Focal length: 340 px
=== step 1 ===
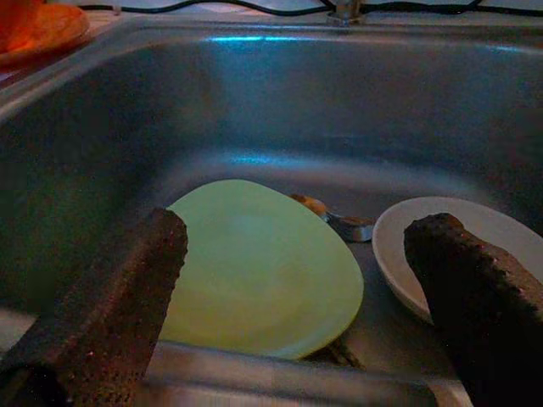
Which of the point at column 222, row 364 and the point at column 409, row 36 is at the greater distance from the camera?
My answer is the point at column 409, row 36.
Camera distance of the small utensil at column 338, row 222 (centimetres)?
That's 38.8 centimetres.
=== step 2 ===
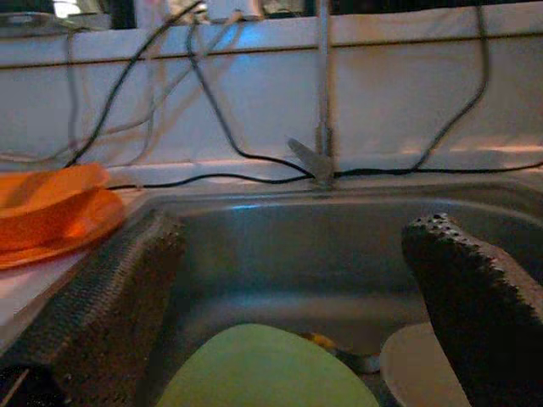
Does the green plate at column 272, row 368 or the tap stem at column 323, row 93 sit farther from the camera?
The tap stem is the farther one.
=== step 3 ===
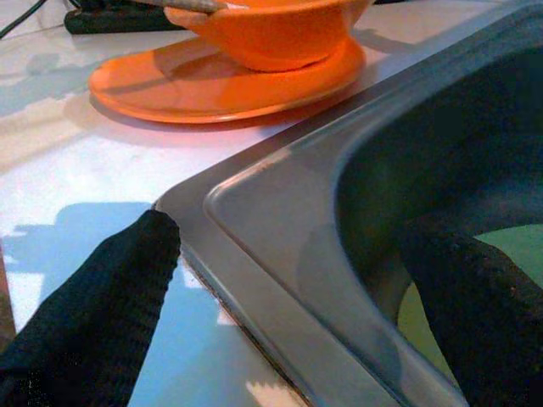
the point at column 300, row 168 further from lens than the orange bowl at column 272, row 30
no
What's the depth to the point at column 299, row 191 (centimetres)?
Roughly 17.2 centimetres.
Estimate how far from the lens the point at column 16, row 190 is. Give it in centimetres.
The point at column 16, row 190 sits about 21.5 centimetres away.
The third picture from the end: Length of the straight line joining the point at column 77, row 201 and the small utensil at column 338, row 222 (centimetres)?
It's about 26.2 centimetres.
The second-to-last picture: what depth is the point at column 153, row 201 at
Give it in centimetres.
The depth is 49.6 centimetres.
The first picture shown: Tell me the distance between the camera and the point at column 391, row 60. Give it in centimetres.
Around 36.8 centimetres.
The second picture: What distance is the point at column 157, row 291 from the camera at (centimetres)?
About 8.0 centimetres.
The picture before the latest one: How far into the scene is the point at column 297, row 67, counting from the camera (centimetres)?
Approximately 48.7 centimetres.
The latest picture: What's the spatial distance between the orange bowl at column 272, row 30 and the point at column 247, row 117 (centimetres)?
I get 6.6 centimetres.
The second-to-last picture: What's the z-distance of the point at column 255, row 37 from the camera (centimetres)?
Somewhere near 46.3 centimetres.
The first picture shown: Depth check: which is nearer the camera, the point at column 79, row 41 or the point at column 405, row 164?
That's the point at column 79, row 41.
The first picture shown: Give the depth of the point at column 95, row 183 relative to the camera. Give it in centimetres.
30.7 centimetres or so.
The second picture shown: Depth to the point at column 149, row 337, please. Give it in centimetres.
That's 7.6 centimetres.
